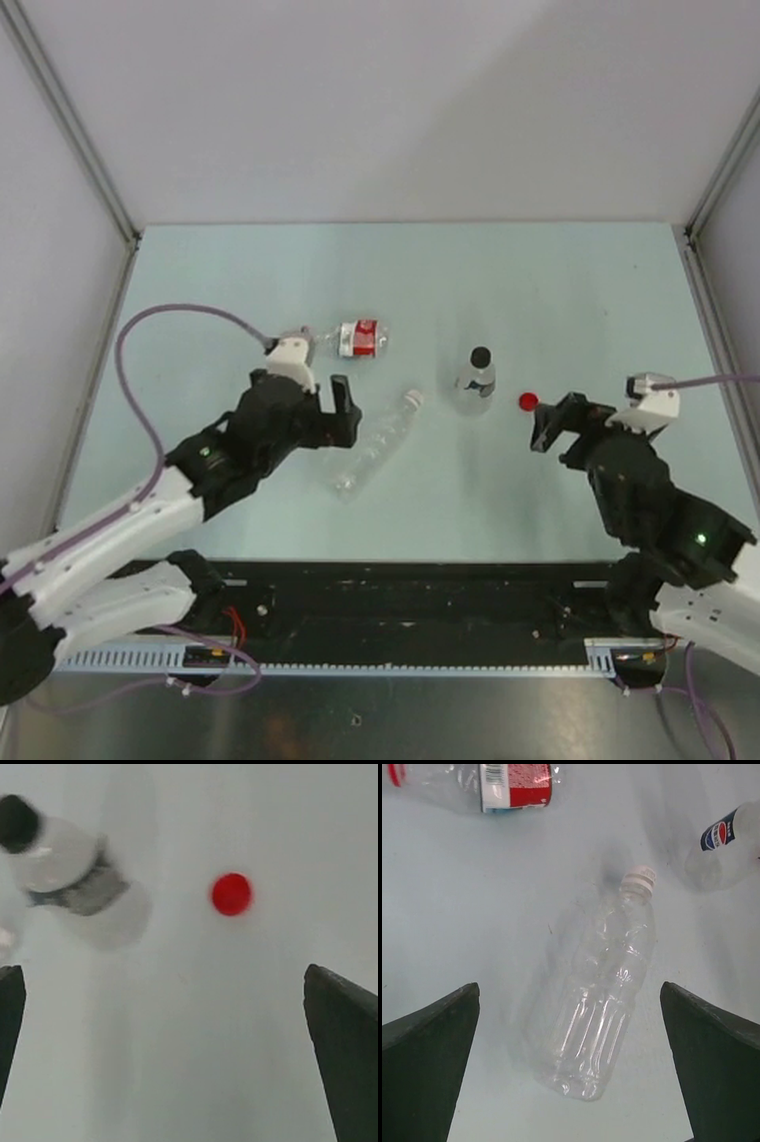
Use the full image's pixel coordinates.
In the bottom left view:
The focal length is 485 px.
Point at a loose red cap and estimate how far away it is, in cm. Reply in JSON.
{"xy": [232, 893], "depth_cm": 36.1}
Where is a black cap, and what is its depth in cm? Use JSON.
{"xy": [13, 818], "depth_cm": 26.2}
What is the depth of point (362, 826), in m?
0.36
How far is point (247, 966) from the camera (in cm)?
34.8
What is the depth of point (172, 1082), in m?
0.34
